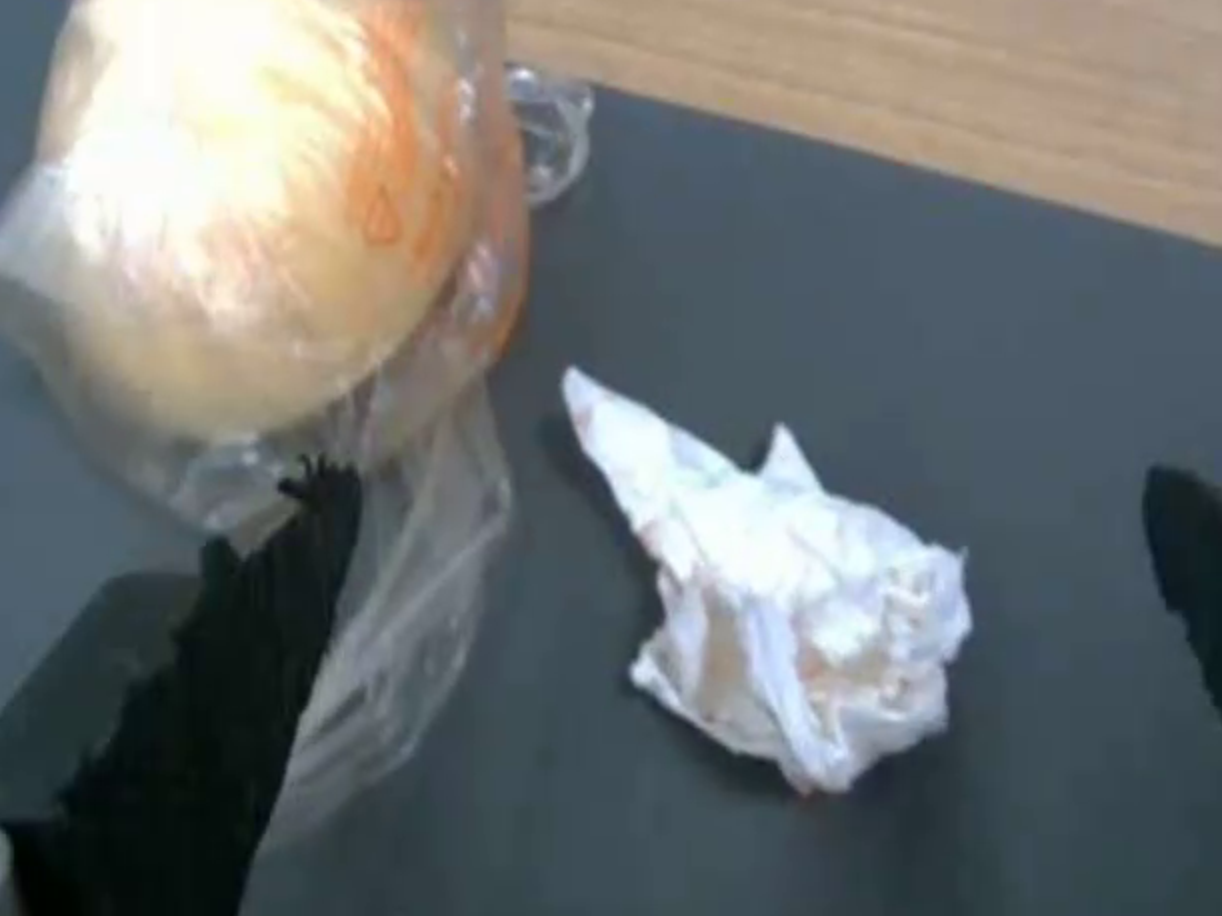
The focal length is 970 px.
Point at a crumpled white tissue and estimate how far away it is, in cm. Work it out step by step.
Pixel: (797, 619)
Endpoints: (604, 482), (945, 723)
Size in pixels = sqrt((945 - 604)**2 + (723 - 482)**2) = 418 px
Actual size ~ 6.3 cm
Distance from the camera = focal length * actual size / size in pixels = 970 * 6.3 / 418 = 14.6 cm
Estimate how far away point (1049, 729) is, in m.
0.16
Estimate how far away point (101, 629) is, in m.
0.09
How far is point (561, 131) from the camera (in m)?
0.21
